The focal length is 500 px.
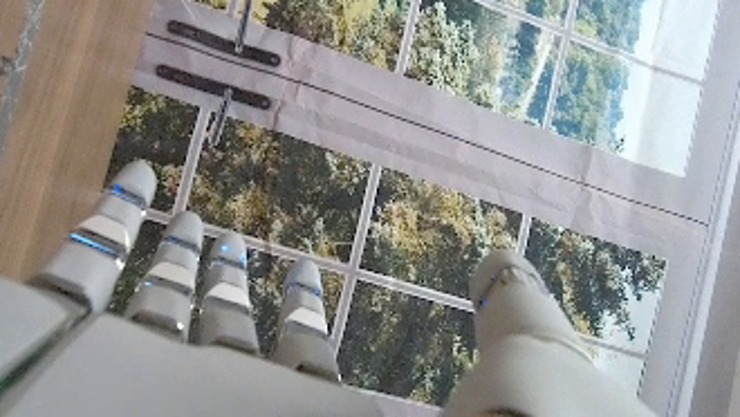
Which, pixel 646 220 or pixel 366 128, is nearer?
pixel 366 128

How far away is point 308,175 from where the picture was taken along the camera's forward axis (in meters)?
0.546

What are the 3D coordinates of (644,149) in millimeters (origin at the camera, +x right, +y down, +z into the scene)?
(340, -68, 677)

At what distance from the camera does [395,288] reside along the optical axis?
0.570 metres

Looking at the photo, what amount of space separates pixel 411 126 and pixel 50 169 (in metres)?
0.379

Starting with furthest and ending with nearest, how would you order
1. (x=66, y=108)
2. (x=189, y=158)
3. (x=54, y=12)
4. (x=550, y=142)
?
(x=550, y=142) → (x=189, y=158) → (x=66, y=108) → (x=54, y=12)

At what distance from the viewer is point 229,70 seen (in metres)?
0.529

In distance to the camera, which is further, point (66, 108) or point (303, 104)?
point (303, 104)

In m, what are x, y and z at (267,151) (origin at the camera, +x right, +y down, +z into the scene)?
(-0.114, -0.057, 0.536)

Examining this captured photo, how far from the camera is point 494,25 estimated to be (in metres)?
0.627

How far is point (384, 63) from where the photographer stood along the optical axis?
58.1 cm

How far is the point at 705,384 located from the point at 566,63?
42.0cm

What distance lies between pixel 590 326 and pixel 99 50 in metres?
0.605

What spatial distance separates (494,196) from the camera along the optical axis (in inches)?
24.22

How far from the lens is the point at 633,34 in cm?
68.1

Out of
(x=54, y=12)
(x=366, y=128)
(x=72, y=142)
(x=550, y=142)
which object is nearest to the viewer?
(x=54, y=12)

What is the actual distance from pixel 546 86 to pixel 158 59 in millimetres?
455

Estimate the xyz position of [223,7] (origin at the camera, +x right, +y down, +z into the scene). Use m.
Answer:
(-0.162, -0.201, 0.533)

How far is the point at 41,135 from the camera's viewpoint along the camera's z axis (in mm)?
296

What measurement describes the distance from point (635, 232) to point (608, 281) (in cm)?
6.8

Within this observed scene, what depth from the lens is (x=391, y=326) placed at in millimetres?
566

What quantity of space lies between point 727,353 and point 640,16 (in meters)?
0.416

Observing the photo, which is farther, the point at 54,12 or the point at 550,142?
the point at 550,142
